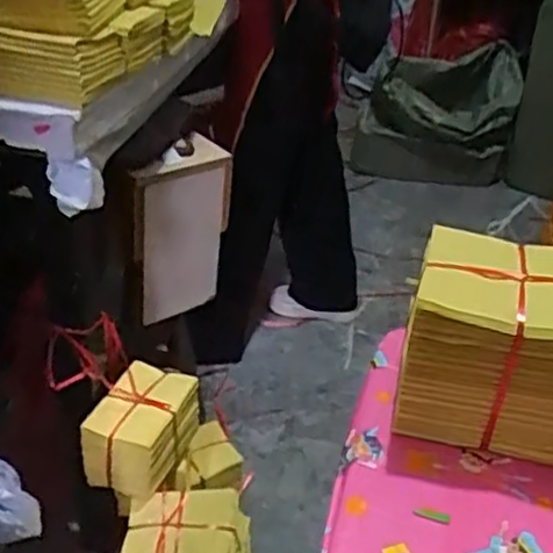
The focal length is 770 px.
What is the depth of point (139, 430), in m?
1.17
